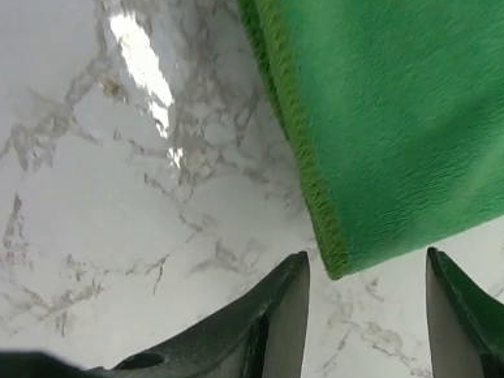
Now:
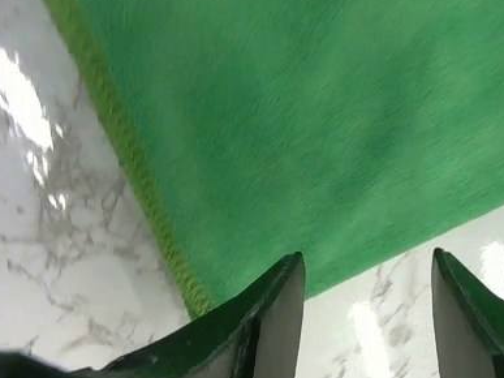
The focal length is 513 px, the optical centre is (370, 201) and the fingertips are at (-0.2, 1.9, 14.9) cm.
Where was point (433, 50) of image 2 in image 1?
out of view
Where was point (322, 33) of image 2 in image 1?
out of view
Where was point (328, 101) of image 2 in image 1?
out of view
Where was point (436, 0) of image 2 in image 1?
out of view
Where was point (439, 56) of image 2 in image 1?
out of view
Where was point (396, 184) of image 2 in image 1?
out of view
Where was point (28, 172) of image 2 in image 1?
[166, 82]
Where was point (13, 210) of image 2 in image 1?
[152, 121]
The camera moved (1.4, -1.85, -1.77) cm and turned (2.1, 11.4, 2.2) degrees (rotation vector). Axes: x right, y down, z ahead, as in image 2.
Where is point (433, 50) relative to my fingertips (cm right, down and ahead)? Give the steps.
Same point in image 1: out of view, so can't triangulate
Estimated depth ~ 18.4 cm
Right of the camera = (x - centre x) * depth / focal length = (433 - 370) * 18.4 / 513 = 2.3 cm
Down from the camera = (y - centre y) * depth / focal length = (50 - 201) * 18.4 / 513 = -5.4 cm
From the fingertips = (right, down, depth) - fingertips = (2.3, -5.4, 18.4) - (-0.2, 1.9, 14.9) = (2.5, -7.3, 3.5) cm
Between the fingers? no
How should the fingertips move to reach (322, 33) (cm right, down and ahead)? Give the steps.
Same point in image 1: out of view, so can't triangulate
Estimated depth ~ 16.6 cm
Right of the camera = (x - centre x) * depth / focal length = (322 - 370) * 16.6 / 513 = -1.6 cm
Down from the camera = (y - centre y) * depth / focal length = (33 - 201) * 16.6 / 513 = -5.4 cm
From the fingertips = (right, down, depth) - fingertips = (-1.6, -5.4, 16.6) - (-0.2, 1.9, 14.9) = (-1.4, -7.3, 1.7) cm
Between the fingers? no
